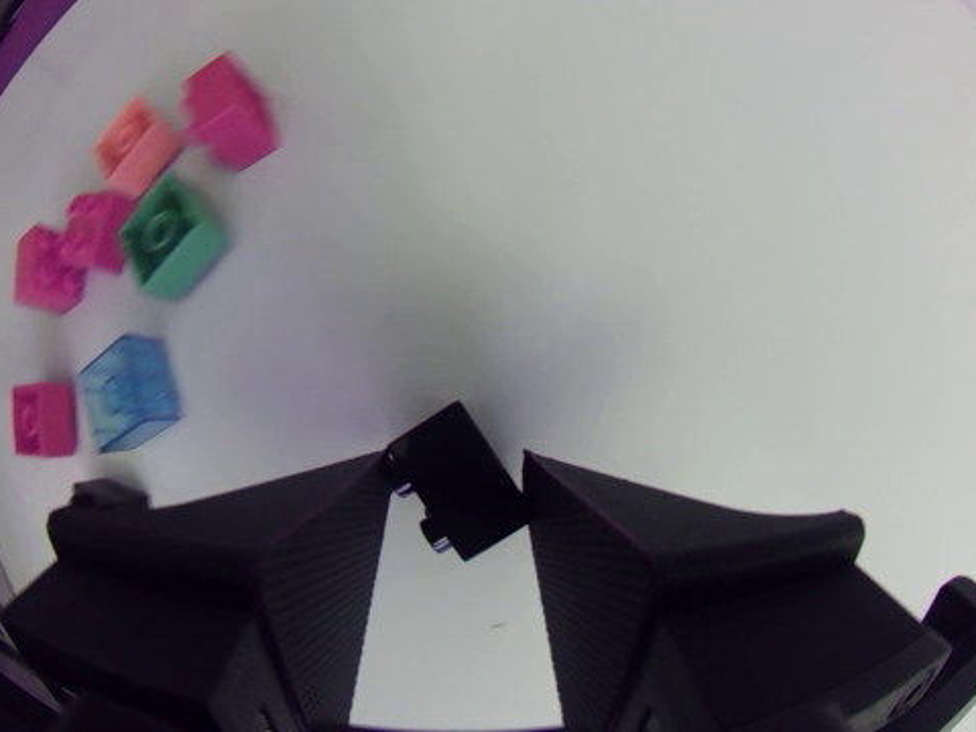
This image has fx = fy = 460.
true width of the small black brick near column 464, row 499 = 1.9 cm
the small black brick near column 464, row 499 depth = 9.8 cm
